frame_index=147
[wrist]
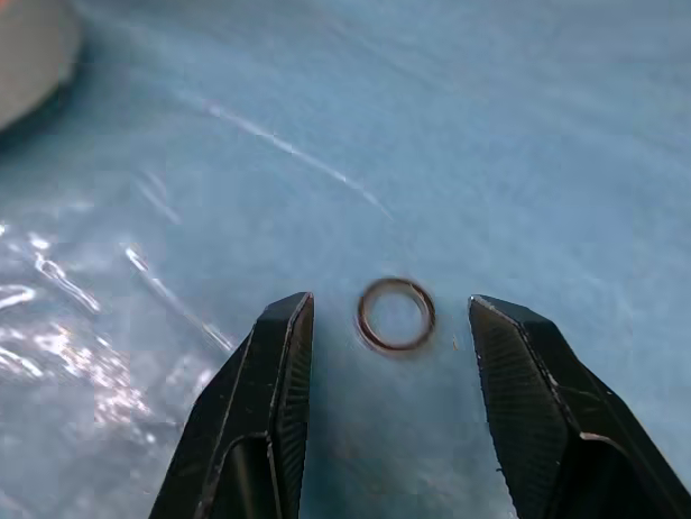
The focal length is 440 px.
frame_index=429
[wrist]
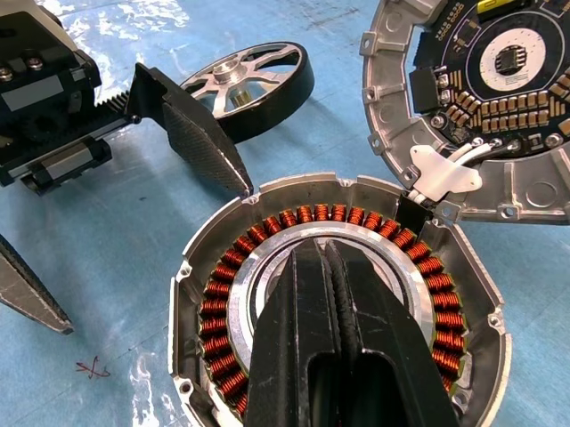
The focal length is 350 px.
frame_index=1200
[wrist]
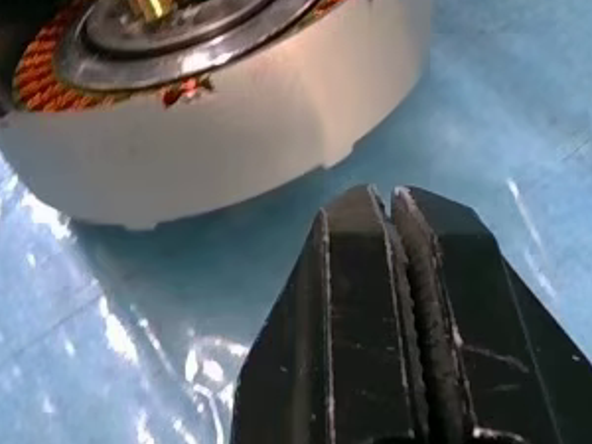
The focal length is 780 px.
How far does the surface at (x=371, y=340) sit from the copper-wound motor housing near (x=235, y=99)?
6.3 cm
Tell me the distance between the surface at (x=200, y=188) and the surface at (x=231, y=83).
2.1 cm
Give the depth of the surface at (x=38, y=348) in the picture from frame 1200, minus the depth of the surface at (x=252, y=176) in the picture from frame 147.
2.8 cm
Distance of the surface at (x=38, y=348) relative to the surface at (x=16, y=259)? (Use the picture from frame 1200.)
2.2 cm
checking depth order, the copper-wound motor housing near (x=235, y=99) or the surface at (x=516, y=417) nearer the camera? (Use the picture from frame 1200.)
the surface at (x=516, y=417)
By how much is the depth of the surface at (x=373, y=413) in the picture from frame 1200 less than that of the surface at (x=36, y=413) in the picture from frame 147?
4.1 cm
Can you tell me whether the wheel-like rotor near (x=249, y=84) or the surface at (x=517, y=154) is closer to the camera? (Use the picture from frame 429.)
the surface at (x=517, y=154)
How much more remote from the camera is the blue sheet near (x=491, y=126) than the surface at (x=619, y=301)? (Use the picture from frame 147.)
3.6 cm
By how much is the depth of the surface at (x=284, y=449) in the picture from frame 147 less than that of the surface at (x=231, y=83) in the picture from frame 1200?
5.5 cm
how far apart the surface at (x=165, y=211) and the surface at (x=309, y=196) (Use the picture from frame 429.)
8.1 cm
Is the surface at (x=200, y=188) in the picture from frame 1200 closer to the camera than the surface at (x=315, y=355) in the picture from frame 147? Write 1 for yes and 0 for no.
0
